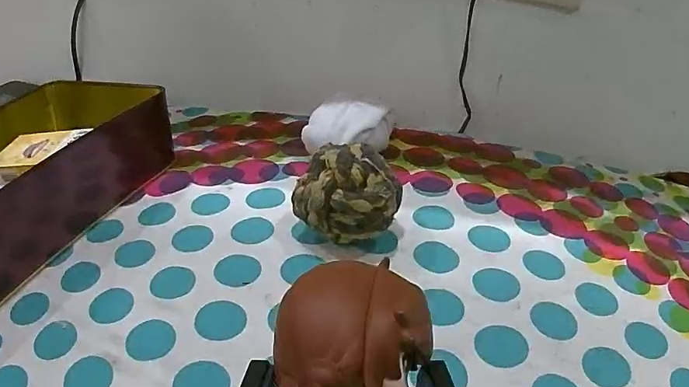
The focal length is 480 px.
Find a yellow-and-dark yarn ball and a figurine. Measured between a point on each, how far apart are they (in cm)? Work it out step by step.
Yellow-and-dark yarn ball: at (346, 196), depth: about 22.2 cm
Figurine: at (354, 325), depth: about 10.5 cm
Offset across the image: about 4.2 cm
Depth offset = 22.2 - 10.5 = 11.7 cm
Total distance = sqrt(offset across the image^2 + depth offset^2) = sqrt(4.2^2 + 11.7^2) = 12.4 cm
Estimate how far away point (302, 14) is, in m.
0.35
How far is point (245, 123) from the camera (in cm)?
38.6
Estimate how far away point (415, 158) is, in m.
0.34
